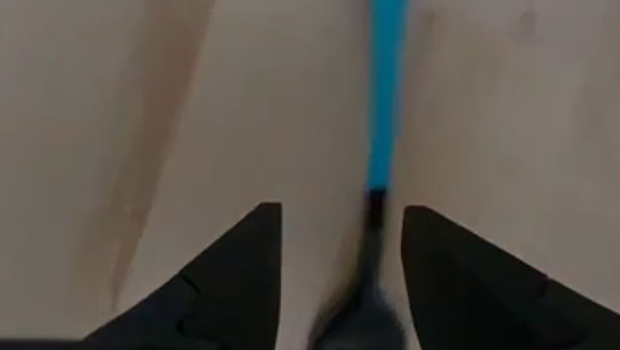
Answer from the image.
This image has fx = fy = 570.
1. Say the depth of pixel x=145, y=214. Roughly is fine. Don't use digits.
Five inches
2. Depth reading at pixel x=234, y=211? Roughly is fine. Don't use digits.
Five inches
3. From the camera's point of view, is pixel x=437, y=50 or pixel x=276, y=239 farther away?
Pixel x=437, y=50
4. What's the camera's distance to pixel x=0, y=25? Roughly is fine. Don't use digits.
Five inches
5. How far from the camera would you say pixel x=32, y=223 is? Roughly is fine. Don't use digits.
Five inches
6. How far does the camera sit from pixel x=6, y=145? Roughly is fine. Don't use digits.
Five inches
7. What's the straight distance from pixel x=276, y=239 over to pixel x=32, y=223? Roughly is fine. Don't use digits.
Three inches
